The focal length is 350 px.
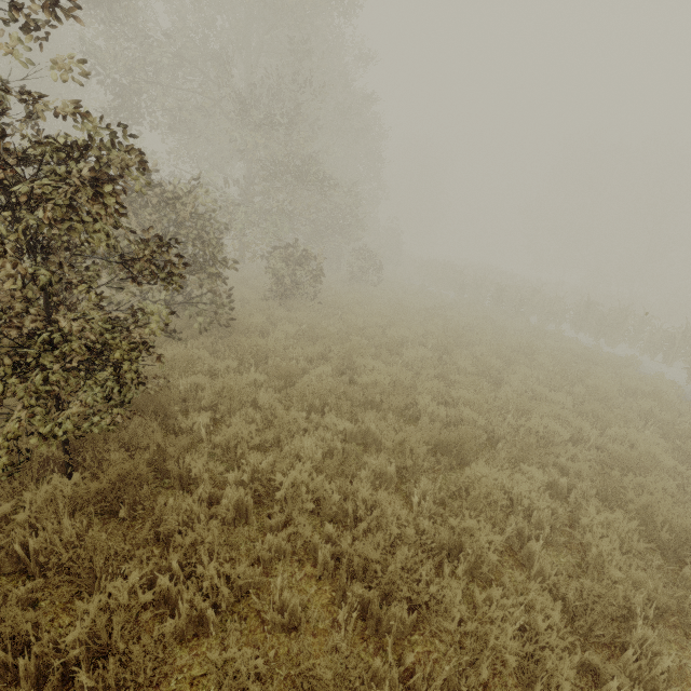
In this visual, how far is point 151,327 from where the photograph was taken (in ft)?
11.6

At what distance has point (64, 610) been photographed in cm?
279

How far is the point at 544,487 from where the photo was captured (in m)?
4.56

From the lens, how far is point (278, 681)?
242 centimetres

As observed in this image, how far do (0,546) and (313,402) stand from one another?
13.0 ft

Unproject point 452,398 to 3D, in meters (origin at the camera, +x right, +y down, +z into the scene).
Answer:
(2.20, 1.09, 7.08)

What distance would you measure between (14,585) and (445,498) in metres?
4.29

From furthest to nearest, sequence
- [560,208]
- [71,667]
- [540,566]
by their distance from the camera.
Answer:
[560,208] > [540,566] > [71,667]

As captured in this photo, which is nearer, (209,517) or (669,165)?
(209,517)

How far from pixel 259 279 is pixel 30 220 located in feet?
43.3

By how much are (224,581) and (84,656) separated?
956 millimetres

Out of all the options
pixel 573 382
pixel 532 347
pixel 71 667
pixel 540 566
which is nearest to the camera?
pixel 71 667

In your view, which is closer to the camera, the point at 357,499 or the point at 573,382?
the point at 357,499

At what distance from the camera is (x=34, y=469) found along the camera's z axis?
149 inches

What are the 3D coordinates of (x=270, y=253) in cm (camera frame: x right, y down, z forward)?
(-265, -326, 1222)

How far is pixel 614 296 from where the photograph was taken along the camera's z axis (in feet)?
86.5

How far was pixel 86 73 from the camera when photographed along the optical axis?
2.43 m

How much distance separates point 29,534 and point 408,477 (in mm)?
4098

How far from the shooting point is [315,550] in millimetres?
3557

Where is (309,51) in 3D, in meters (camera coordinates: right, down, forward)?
(-1.42, -11.54, 13.55)

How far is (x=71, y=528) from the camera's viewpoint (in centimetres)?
307

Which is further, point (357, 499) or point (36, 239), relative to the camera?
point (357, 499)
